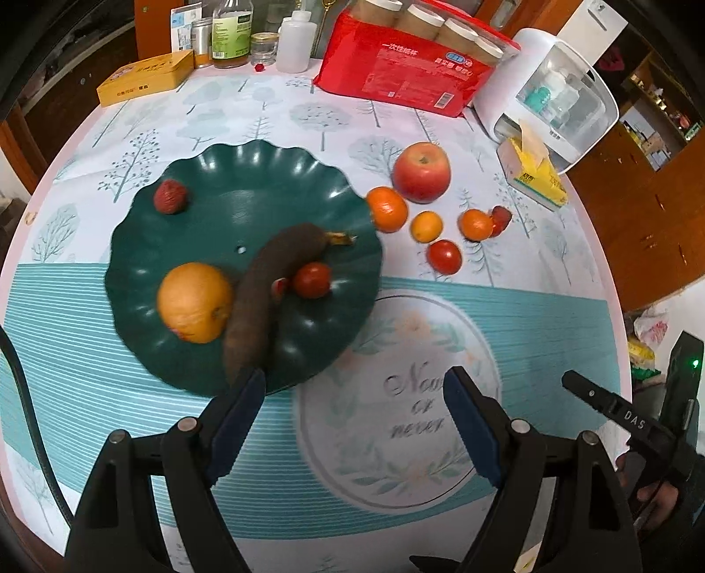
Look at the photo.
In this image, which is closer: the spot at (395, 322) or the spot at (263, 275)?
The spot at (263, 275) is nearer the lens.

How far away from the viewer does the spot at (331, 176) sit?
It's 24.5 centimeters away.

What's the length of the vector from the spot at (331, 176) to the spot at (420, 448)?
Somewhere around 26.4 centimeters.

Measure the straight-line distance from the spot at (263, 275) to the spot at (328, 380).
Close to 9.3 centimeters.

